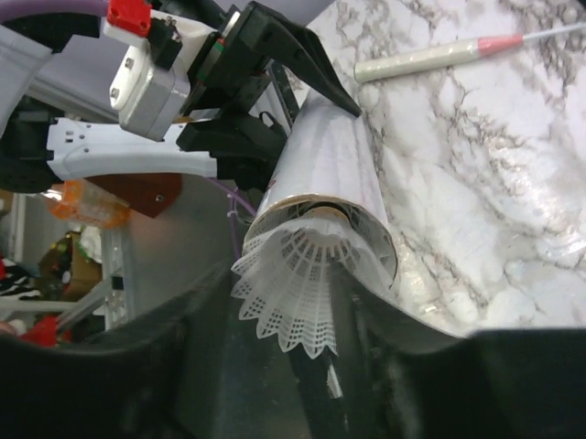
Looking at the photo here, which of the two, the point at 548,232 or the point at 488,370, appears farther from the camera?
the point at 548,232

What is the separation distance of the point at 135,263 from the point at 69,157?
0.408 meters

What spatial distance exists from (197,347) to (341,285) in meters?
0.047

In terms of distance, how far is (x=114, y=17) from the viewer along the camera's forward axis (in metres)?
0.166

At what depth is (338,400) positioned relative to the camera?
0.446 meters

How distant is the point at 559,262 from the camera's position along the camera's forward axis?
0.347 meters

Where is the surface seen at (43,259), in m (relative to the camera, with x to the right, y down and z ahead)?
(-1.377, 0.207, 1.942)

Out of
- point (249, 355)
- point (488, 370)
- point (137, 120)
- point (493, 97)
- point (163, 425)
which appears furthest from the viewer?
point (249, 355)

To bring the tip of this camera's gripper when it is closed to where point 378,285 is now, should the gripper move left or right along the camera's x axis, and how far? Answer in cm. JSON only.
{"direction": "right", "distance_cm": 4.2}

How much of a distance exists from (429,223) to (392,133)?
138 millimetres

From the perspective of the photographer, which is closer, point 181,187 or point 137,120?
point 137,120

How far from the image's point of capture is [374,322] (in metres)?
0.083

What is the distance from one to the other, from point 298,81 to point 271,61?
330 millimetres

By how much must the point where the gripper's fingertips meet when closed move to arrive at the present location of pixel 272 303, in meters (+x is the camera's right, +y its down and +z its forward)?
(-0.004, 0.017, 0.011)

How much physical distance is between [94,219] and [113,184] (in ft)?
0.550

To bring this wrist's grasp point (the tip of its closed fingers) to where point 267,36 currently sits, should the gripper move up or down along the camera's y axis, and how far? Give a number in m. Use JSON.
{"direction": "up", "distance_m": 0.135}

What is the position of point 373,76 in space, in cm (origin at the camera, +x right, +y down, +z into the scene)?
(11.0, -20.5, 50.6)

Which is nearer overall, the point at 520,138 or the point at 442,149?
the point at 520,138

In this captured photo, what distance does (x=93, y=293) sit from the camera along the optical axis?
852 millimetres

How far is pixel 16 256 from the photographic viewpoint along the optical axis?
1.776 metres

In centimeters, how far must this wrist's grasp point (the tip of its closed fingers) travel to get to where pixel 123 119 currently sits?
12.5

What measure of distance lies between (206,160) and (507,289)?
37.3 centimetres

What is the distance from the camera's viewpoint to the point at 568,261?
34.4cm

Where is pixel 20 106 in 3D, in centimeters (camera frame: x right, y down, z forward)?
(-32.4, -13.5, 41.8)

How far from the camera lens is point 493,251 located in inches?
15.10

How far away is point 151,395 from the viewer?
2.56 inches

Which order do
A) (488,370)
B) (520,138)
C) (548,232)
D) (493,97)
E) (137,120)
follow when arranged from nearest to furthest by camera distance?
(488,370)
(137,120)
(548,232)
(520,138)
(493,97)
